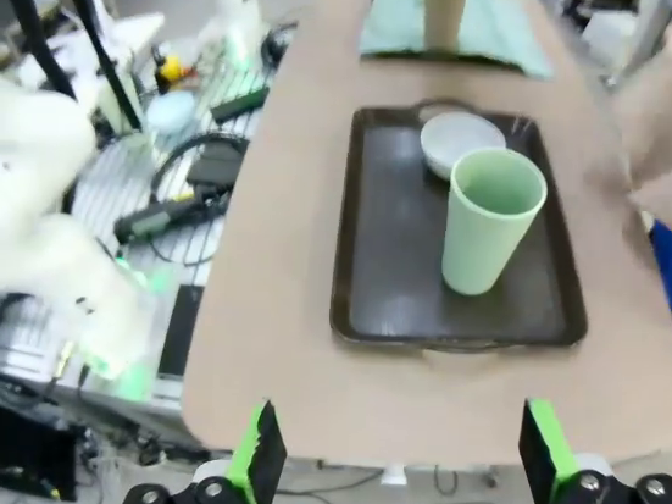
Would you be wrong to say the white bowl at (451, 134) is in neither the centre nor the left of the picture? No
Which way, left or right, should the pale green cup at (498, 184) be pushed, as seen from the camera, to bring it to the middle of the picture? Left
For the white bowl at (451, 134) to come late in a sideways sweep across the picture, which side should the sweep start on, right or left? Left
